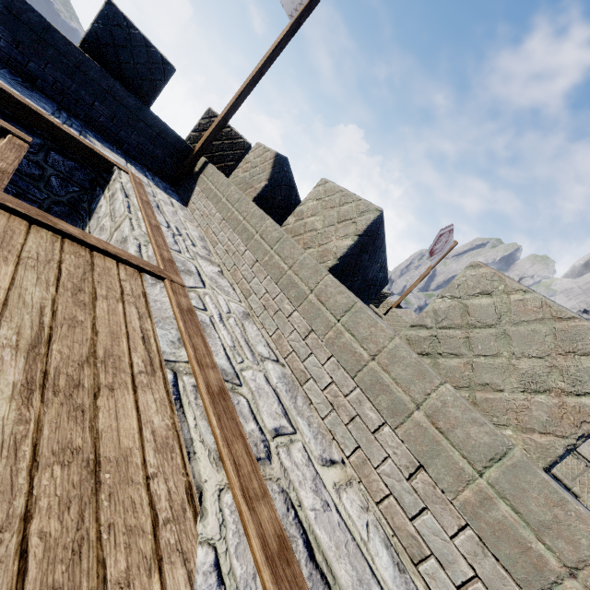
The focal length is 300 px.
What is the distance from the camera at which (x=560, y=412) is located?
197 cm

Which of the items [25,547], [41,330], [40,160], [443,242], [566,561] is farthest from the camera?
[443,242]

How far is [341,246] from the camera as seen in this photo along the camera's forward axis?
3.65m

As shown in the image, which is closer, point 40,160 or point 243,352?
point 243,352

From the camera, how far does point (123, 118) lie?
5.89m

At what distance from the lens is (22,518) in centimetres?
85

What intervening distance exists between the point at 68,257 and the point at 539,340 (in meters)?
3.37

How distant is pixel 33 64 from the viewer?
494 centimetres

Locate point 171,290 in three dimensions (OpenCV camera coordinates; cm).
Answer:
(-107, -4, 256)

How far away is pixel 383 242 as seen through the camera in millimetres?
3836

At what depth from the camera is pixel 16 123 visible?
166 inches

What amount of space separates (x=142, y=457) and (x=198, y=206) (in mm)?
5463

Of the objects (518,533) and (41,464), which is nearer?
(41,464)

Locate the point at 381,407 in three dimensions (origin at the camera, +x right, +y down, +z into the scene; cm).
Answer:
(70, 91, 238)

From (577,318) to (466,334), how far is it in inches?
27.8

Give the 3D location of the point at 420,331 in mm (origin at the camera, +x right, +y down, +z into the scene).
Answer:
(1152, 333, 2701)

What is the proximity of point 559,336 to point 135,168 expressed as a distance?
678 cm

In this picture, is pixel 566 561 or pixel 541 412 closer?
pixel 566 561

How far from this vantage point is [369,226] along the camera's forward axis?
3551mm

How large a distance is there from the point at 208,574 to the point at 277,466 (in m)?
0.75

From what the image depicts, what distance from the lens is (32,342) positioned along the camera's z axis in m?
1.29

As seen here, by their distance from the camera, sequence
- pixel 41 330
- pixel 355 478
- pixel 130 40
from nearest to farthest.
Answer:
pixel 41 330 → pixel 355 478 → pixel 130 40

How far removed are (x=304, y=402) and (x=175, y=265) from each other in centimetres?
190
